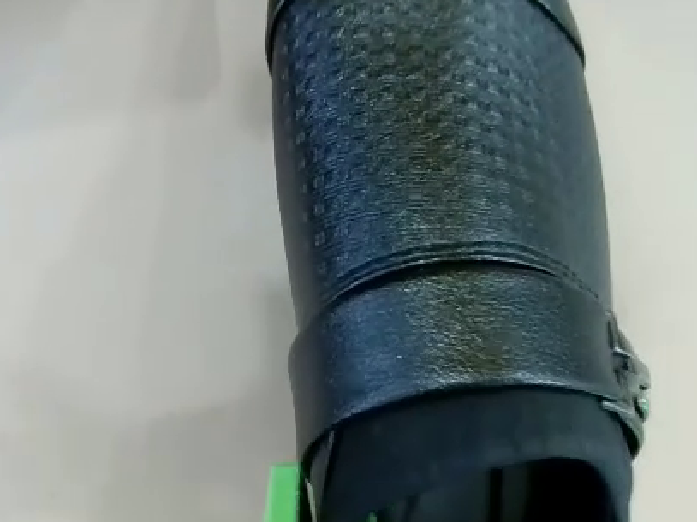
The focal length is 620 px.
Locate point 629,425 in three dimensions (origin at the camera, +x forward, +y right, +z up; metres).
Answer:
(0.108, 0.054, -0.030)

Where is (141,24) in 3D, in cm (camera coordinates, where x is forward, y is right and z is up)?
(17.2, -6.1, 7.3)

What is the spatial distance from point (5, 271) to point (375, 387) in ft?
0.463

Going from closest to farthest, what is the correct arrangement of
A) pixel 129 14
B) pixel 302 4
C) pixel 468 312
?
pixel 468 312 < pixel 302 4 < pixel 129 14

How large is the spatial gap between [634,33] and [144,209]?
6.51 inches

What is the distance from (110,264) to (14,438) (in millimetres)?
75

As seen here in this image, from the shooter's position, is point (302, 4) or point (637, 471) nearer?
point (302, 4)

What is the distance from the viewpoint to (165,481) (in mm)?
195

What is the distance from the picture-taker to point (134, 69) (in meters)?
0.174

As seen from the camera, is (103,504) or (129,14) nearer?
(129,14)

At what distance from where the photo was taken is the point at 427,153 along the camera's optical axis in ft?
0.384

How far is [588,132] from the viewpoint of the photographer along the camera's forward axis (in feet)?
0.450

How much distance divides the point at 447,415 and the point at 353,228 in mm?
40

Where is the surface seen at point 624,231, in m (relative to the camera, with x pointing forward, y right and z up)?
(0.190, 0.090, 0.011)

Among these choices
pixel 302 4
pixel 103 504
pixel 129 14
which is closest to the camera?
pixel 302 4

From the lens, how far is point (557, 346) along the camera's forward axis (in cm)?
10.4

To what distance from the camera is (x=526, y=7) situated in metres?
0.133

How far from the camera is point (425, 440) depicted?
97 mm

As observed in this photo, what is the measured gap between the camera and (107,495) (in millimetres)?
195

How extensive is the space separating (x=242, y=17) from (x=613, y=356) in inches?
5.37

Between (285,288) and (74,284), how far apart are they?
0.067 metres

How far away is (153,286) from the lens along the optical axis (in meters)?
0.185

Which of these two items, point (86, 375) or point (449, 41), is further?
point (86, 375)
